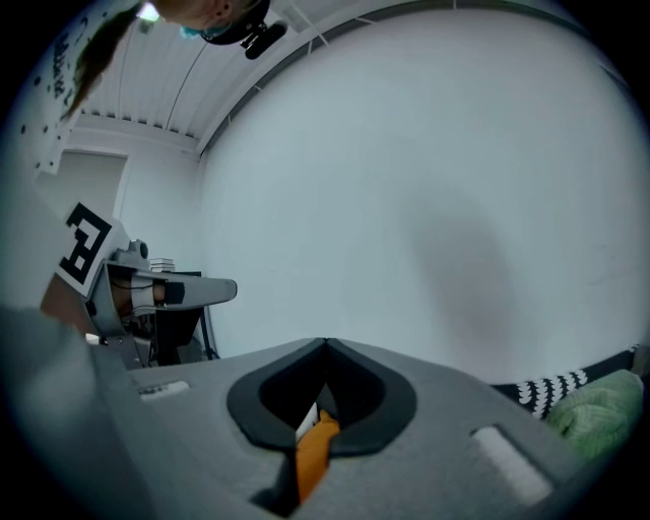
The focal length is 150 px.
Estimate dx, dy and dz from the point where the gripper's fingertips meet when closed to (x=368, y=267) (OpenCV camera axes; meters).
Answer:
(0.134, -0.035, 0.352)

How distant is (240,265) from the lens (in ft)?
2.81

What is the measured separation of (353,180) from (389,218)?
18.5 cm

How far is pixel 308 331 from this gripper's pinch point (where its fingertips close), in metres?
0.53

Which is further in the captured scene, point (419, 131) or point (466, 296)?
point (419, 131)

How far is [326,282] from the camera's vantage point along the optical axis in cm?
53.7

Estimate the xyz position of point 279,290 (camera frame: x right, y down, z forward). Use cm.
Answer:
(-21.0, 13.2, 66.5)

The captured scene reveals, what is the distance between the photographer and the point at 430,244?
0.36 m

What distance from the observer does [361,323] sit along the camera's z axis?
0.47m

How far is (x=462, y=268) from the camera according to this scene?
1.047 ft

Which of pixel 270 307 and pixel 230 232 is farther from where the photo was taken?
pixel 230 232

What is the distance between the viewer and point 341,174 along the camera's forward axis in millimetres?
502

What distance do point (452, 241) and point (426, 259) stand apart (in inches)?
3.38

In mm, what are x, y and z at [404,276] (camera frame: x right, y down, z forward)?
(219, 42, 402)

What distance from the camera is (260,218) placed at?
74.8 centimetres

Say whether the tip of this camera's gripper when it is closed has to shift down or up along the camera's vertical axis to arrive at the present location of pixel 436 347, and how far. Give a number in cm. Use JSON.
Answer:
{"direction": "down", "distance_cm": 19.0}

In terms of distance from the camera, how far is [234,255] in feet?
2.96

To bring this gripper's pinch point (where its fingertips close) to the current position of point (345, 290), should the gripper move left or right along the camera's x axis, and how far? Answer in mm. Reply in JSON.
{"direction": "right", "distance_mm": 70}

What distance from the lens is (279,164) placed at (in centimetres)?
68.1

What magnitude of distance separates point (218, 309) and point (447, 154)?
5.200 feet

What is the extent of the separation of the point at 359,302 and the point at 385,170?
16.80 inches

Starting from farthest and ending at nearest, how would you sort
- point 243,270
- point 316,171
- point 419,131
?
point 243,270 → point 316,171 → point 419,131

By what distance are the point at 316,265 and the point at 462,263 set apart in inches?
17.96

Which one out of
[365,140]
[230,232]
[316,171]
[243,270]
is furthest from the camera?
[230,232]

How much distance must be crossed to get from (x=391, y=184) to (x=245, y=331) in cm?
106.0

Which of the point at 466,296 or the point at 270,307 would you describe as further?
the point at 270,307

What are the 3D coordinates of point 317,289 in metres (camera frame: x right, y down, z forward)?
(-0.034, 0.104, 0.558)
